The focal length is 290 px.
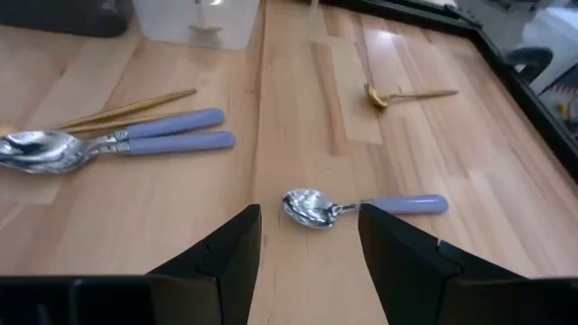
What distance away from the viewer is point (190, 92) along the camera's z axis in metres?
0.290

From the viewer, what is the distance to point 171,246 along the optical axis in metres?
0.199

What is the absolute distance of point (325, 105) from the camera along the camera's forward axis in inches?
12.91

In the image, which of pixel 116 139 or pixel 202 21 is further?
pixel 202 21

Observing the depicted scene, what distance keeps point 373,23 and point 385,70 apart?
13.7 centimetres

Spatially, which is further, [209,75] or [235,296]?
[209,75]

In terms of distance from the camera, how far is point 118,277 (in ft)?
0.111

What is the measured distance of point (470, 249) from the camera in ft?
0.836

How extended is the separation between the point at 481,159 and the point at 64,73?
1.459 feet

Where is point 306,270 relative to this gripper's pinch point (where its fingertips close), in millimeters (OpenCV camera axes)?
(3, 58, 102)

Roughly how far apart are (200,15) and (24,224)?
246mm

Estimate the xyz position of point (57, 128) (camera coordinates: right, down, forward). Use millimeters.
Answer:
(-184, -29, 231)

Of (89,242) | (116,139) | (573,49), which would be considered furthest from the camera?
(573,49)

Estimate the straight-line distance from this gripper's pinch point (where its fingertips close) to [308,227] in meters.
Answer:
0.127

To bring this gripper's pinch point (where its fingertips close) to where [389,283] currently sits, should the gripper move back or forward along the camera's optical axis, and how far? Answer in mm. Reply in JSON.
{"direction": "back", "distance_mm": 27}

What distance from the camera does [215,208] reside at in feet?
0.732

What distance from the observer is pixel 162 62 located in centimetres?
30.9

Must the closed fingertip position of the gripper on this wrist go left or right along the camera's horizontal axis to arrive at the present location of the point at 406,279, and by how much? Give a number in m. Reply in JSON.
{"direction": "right", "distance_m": 0.020}

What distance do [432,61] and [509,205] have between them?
25.3 centimetres

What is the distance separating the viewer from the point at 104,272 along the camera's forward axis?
0.594ft

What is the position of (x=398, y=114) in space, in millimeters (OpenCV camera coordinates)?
(134, -60, 349)

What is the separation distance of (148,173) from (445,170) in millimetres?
289

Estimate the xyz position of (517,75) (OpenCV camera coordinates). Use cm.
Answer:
(36.2, -14.0, 45.4)

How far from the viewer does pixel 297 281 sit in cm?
20.5

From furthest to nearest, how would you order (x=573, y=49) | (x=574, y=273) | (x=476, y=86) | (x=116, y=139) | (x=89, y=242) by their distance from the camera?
(x=573, y=49) > (x=476, y=86) > (x=574, y=273) > (x=116, y=139) > (x=89, y=242)

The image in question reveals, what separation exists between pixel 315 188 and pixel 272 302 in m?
0.102

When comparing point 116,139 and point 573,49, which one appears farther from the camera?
point 573,49
